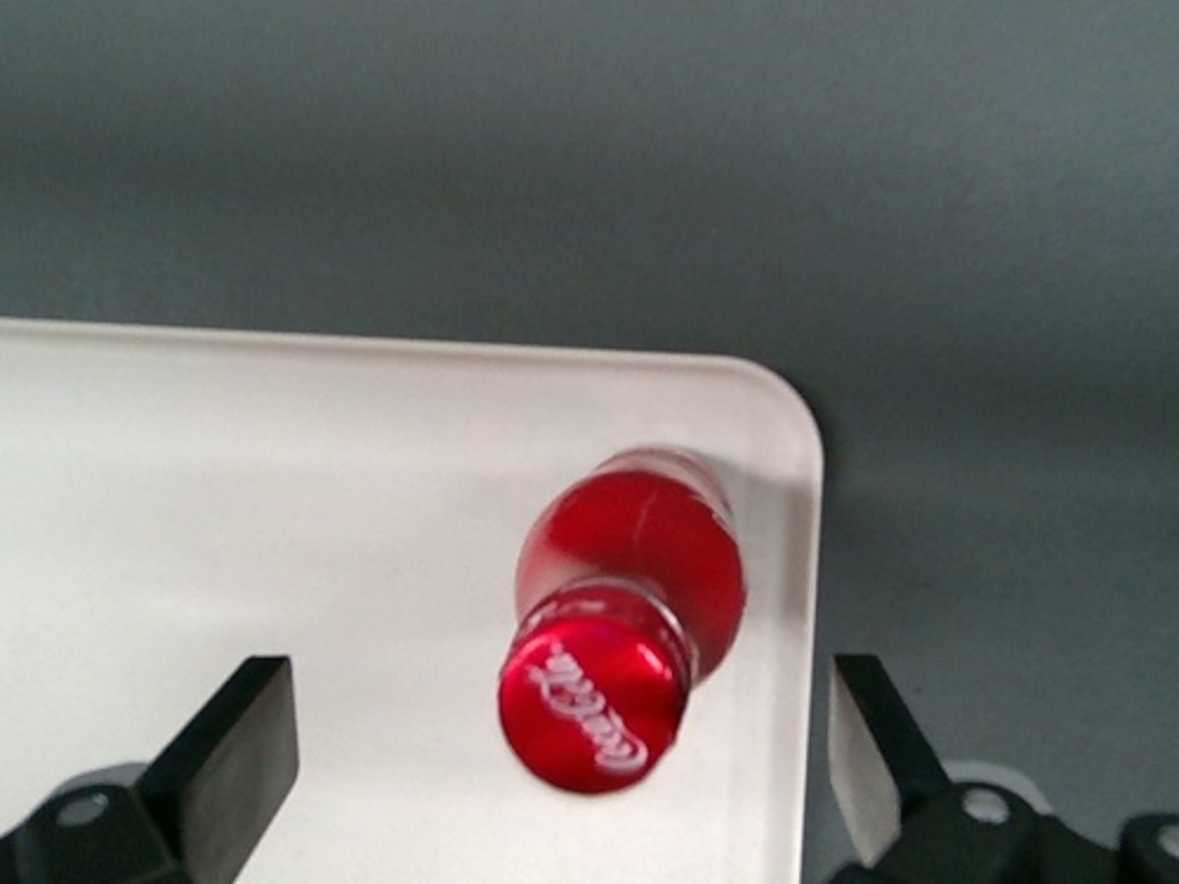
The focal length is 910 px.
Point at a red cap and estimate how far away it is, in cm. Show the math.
Pixel: (595, 677)
Edges: (561, 788), (629, 584)
Size in pixels = sqrt((629 - 561)^2 + (788 - 584)^2) = 215 px
Actual size ≈ 3.5 cm
Distance = focal length * actual size / size in pixels = 910 * 3.5 / 215 = 14.8 cm
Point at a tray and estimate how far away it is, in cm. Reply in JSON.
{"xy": [97, 515], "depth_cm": 32.3}
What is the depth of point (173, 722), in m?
0.32
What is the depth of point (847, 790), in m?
0.13
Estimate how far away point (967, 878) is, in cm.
8.2
